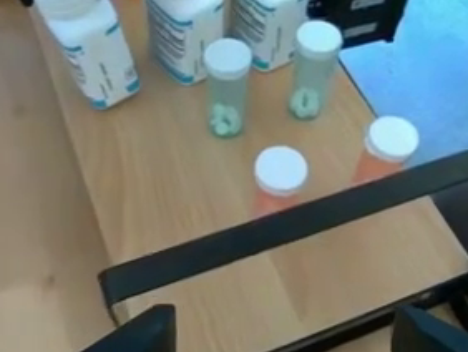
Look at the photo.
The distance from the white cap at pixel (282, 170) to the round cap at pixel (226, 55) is 3.3 inches.
